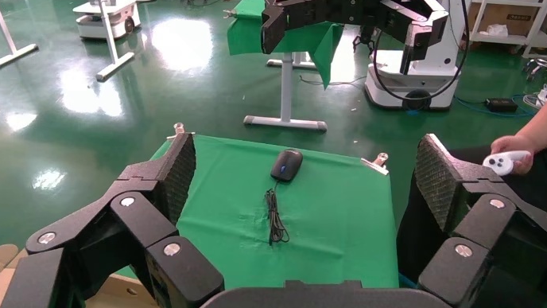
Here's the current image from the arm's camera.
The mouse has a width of 6.5 cm.
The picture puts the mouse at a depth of 86.3 cm.
